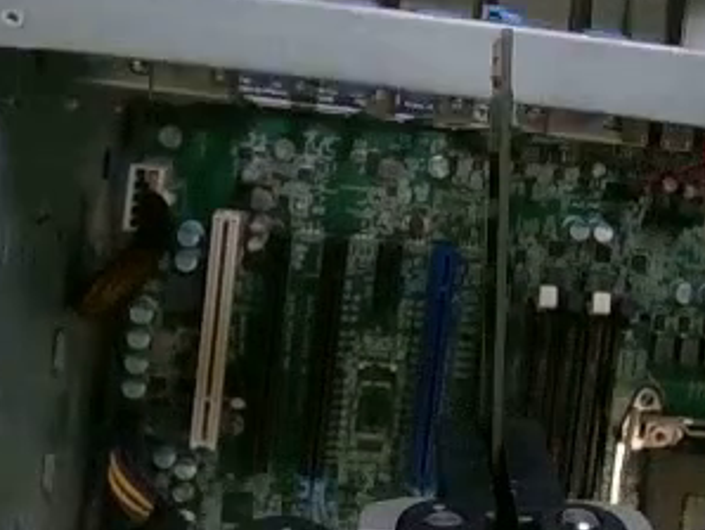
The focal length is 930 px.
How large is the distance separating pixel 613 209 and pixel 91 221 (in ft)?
0.643

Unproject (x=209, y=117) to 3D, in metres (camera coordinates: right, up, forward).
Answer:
(-0.053, 0.056, 0.350)

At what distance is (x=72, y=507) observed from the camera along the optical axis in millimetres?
350

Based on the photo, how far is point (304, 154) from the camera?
0.354 metres

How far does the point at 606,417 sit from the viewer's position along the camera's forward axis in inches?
14.60

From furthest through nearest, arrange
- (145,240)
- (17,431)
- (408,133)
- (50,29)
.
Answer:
(408,133)
(145,240)
(17,431)
(50,29)

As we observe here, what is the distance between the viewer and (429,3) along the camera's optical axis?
0.361 meters

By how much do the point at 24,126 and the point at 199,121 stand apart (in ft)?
0.396

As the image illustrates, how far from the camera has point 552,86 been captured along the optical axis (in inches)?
7.94

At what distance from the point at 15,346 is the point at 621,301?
0.697 ft

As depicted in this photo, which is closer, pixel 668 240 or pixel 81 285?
pixel 81 285

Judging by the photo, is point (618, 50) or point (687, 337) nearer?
point (618, 50)

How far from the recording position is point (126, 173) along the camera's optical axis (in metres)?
0.349

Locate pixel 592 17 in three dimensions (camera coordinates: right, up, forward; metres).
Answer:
(0.098, 0.101, 0.367)

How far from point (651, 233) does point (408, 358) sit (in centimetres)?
10.8

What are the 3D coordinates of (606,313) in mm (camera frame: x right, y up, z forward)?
(99, -19, 358)

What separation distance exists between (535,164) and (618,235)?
0.144ft

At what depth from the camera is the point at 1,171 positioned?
0.220m

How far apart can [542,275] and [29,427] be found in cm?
19.2

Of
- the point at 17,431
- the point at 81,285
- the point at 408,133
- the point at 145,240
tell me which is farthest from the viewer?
the point at 408,133

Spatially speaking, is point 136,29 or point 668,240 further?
point 668,240

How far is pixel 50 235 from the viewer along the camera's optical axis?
0.273 metres

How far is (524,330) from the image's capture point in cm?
36.6
